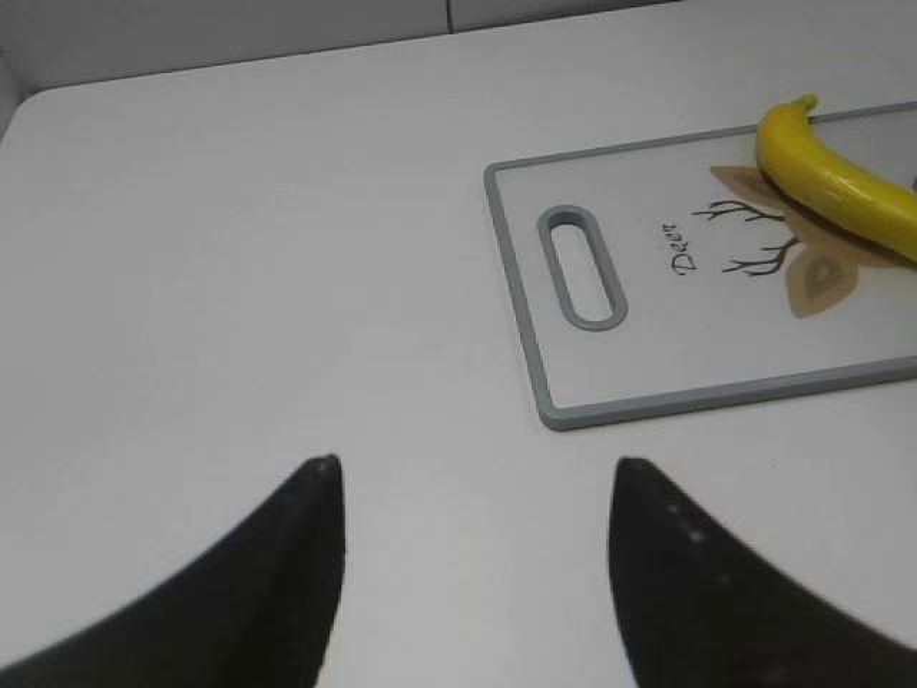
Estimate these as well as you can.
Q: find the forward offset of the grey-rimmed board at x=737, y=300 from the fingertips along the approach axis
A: 11.8 in
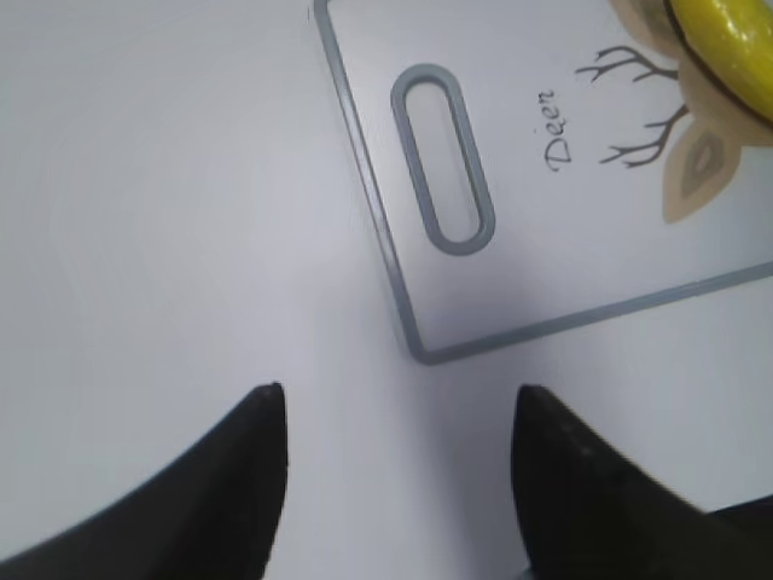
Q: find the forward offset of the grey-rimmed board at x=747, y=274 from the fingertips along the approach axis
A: 8.5 in
